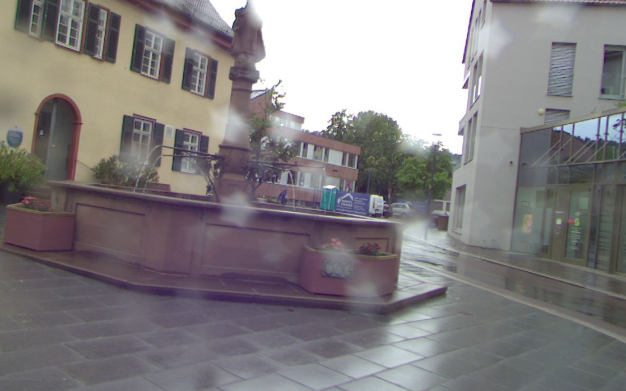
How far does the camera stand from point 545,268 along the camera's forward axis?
61.4 feet

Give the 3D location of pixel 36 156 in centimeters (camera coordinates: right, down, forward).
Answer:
(-734, -100, 1404)

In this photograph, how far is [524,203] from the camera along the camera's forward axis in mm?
25658

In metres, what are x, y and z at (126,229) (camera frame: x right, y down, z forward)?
(-2.53, 0.44, 7.32)

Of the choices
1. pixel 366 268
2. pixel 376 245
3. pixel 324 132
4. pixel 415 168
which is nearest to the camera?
pixel 366 268

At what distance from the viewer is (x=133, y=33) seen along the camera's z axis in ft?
60.2

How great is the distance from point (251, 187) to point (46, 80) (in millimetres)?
8927

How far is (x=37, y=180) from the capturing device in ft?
45.2

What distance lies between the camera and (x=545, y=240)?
22828 mm

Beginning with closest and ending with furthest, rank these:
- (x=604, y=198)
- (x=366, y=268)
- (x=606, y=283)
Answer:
1. (x=366, y=268)
2. (x=606, y=283)
3. (x=604, y=198)

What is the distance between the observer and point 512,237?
25416 mm

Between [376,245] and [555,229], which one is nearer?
[376,245]

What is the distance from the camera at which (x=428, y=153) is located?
63119 millimetres

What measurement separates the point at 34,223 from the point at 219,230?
2587 millimetres

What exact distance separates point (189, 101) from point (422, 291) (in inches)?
593

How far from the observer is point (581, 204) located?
73.3 ft

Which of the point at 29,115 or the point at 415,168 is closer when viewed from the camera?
the point at 29,115

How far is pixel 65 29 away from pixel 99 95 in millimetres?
3141

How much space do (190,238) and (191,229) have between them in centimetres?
11

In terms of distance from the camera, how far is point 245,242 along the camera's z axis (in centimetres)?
726

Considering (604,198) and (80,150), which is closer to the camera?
(80,150)

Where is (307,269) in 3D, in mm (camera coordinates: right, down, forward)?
(-86, 917, 7203)

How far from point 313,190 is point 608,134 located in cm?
4554
